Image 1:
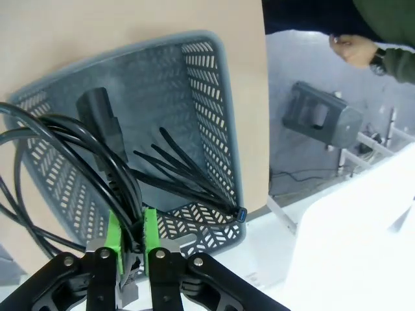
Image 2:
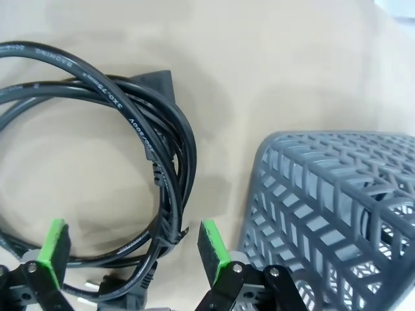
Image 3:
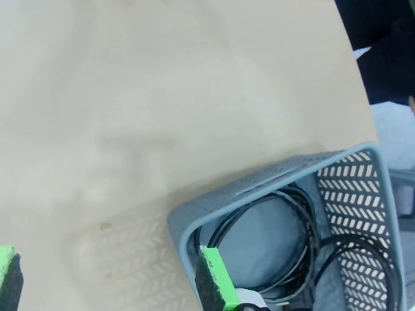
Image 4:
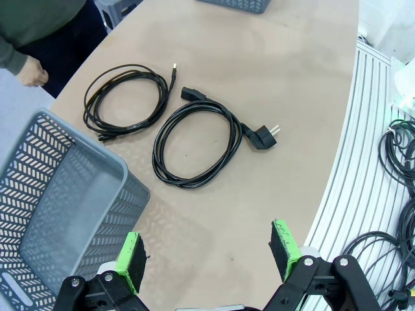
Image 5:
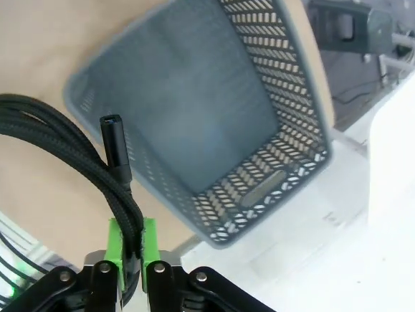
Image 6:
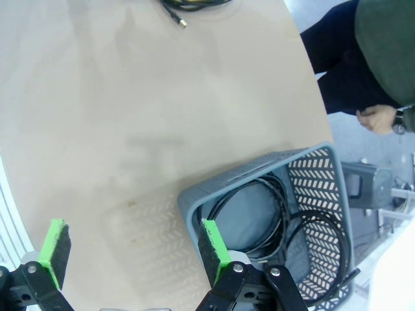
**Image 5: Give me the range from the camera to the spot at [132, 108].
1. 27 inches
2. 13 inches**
2.

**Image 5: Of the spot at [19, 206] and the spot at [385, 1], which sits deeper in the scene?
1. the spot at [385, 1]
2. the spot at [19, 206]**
1.

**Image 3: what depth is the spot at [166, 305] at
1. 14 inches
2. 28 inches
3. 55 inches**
1.

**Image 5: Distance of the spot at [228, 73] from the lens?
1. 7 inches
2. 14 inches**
2.

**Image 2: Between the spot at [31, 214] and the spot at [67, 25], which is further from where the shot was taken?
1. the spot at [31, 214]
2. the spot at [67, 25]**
1.

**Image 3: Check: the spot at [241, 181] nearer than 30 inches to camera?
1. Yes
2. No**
1.

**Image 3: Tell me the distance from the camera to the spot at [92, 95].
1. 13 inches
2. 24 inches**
1.

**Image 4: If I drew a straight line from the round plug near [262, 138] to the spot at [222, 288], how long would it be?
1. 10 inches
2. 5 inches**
1.

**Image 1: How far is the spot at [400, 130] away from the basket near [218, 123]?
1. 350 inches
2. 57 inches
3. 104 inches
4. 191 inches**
3.

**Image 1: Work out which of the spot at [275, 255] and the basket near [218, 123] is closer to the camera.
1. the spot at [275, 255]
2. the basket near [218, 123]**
2.

